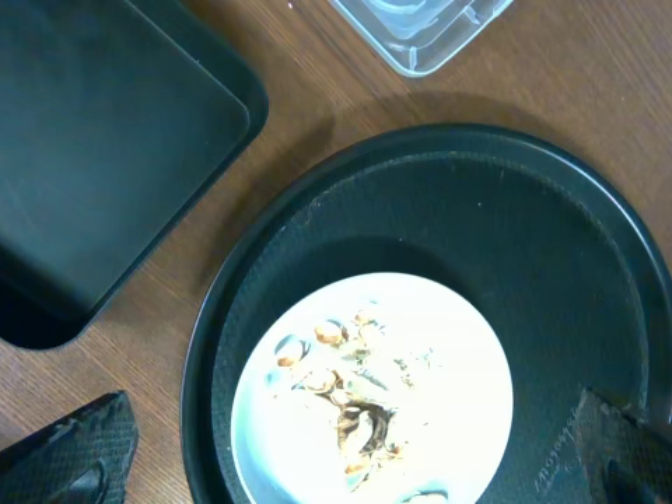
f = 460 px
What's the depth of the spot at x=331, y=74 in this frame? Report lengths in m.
~0.295 m
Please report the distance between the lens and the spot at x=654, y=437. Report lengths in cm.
~6.9 cm
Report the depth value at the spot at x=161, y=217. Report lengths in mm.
~278 mm
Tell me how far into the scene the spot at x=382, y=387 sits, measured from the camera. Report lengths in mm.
~299 mm
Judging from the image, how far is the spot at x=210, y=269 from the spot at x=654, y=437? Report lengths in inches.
~10.0 in
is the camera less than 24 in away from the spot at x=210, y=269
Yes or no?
Yes
